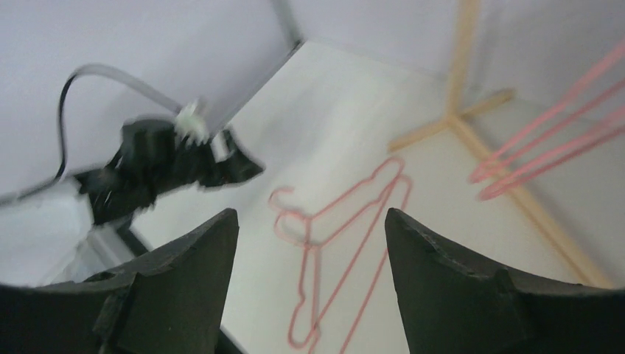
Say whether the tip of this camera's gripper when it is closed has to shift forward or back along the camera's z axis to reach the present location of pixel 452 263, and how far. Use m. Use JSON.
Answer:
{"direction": "back", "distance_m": 0.065}

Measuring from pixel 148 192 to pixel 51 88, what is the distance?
1.130 ft

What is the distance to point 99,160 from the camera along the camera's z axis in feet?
2.336

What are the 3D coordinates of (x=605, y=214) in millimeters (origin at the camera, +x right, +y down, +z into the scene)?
(463, 60, 502)

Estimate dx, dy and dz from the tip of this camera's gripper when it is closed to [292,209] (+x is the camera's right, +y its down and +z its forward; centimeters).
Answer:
(-4.6, 5.0, 50.7)

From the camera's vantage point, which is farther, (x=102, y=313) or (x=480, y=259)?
(x=480, y=259)

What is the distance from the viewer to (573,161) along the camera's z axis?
55.6cm

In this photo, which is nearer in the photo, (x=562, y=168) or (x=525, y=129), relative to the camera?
(x=562, y=168)

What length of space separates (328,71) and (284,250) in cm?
48.5

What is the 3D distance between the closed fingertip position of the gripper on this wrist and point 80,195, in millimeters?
381

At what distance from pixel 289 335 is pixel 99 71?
24.71 inches

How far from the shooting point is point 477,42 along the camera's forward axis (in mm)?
608

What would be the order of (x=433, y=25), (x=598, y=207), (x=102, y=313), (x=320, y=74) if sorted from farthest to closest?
(x=320, y=74) > (x=433, y=25) > (x=598, y=207) > (x=102, y=313)

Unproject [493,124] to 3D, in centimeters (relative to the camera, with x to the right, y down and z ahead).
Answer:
(35.7, -10.6, 63.3)

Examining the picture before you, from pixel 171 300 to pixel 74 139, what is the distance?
2.457 feet

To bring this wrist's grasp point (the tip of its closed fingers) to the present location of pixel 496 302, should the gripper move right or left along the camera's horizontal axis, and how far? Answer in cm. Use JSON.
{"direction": "right", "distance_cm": 3.6}

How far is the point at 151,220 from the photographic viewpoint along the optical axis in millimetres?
739

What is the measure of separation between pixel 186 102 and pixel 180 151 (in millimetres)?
386

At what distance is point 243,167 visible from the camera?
0.563 m

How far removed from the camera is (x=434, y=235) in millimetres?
108

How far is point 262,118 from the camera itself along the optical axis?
0.815 meters

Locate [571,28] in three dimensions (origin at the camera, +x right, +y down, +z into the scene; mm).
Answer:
(400, -232, 490)

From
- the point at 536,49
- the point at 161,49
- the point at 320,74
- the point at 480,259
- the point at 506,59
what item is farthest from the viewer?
the point at 320,74

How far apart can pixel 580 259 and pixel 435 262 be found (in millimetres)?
510

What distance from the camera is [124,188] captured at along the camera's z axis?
42.5cm

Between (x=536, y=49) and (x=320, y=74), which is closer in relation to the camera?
(x=536, y=49)

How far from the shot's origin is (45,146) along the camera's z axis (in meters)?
0.623
